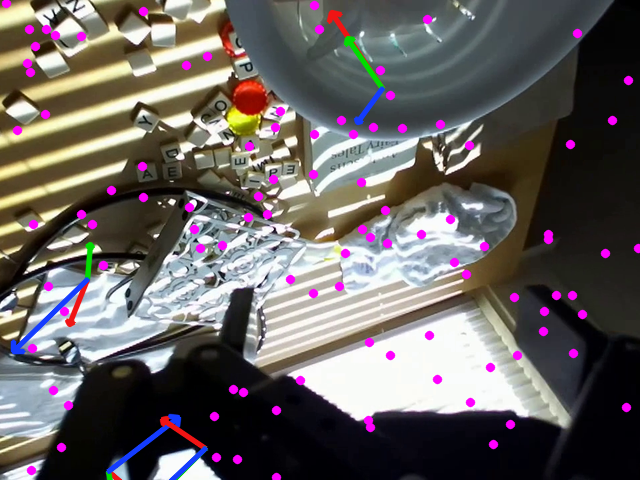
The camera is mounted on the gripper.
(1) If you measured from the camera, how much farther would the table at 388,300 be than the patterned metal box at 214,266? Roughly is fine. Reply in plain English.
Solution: About 11 inches.
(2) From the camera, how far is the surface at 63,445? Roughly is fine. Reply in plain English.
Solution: The camera is 3 inches from the surface at 63,445.
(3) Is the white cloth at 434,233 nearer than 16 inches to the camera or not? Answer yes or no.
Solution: no
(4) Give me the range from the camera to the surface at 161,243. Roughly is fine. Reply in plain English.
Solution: 20 inches.
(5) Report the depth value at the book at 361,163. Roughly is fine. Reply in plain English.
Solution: 21 inches.
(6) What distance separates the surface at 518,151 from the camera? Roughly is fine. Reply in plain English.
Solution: That's 26 inches.
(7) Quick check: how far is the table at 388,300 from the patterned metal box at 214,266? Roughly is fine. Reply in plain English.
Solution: Roughly 15 inches in a straight line.
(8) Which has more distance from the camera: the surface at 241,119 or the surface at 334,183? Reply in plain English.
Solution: Farther: the surface at 334,183
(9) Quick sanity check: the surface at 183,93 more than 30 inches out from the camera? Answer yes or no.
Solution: no
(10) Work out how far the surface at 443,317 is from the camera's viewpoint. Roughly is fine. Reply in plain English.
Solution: Close to 36 inches.
